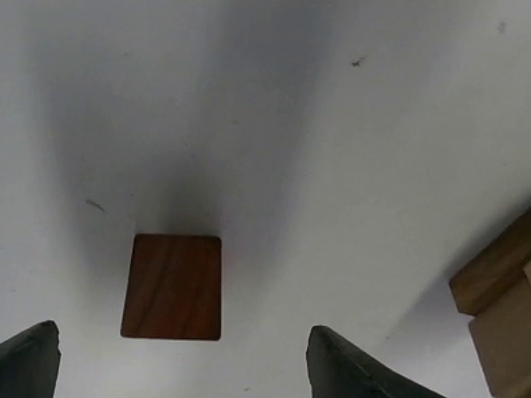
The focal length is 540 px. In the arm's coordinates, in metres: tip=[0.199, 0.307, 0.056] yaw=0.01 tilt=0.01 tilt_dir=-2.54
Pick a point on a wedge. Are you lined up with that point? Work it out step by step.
Wedge: at (171, 286)
Where the gripper would land: (187, 219)
Gap right in the picture ≈ -0.004 m
Gap up in the picture ≈ -0.007 m
Picture right, in the arm's axes = (cos(yaw), sin(yaw)) = (cos(0.01), sin(0.01)) = (1.000, 0.010)
Picture up, in the arm's axes = (-sin(yaw), cos(yaw)) = (-0.010, 1.000)
Move = gap right × picture right + gap up × picture up = -0.004 × (1.000, 0.010) + (-0.007) × (-0.010, 1.000) = (-0.004, -0.007) m
New position = tip + move = (0.199, 0.307) + (-0.004, -0.007) = (0.195, 0.300) m
Distance to move = √((-0.004)² + (-0.007)²) = 0.008 m
Lined up (within 0.02 m)? 0.008 < 0.02, so yes
